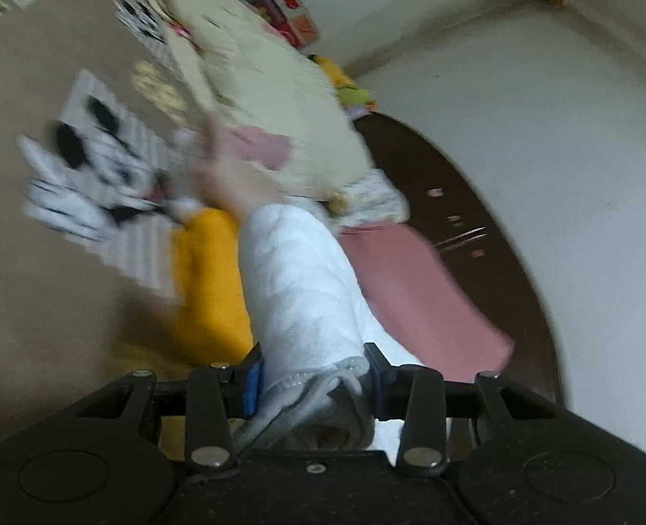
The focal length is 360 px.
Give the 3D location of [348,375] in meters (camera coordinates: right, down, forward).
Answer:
(0.008, 0.037, 0.114)

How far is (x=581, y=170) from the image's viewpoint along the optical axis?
41.50 inches

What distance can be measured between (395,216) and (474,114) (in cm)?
68.5

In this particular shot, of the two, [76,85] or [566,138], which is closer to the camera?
[76,85]

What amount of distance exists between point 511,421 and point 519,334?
3.234 feet

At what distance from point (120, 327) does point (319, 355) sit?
0.813 ft

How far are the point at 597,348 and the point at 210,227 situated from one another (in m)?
1.104

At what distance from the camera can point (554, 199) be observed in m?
1.071

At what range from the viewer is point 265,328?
0.134 metres

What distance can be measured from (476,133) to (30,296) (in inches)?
59.07

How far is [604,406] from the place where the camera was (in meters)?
0.757

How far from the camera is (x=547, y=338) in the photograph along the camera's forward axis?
872mm

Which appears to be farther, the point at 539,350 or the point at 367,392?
the point at 539,350

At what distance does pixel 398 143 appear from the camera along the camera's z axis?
53.06 inches

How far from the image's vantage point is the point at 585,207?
1.006 meters

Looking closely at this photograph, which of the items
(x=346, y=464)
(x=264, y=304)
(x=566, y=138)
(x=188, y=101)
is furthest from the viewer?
(x=566, y=138)

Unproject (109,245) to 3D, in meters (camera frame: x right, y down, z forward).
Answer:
(-0.214, -0.018, 0.315)

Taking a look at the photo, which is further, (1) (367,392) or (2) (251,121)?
(2) (251,121)

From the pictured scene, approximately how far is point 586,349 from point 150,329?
1.130m

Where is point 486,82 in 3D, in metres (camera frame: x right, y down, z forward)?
(0.754, -0.833, 1.385)

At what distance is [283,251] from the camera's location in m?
0.155

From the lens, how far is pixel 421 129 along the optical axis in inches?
56.41

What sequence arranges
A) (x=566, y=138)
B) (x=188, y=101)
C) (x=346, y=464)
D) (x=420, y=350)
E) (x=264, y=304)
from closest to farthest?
(x=346, y=464), (x=264, y=304), (x=188, y=101), (x=420, y=350), (x=566, y=138)
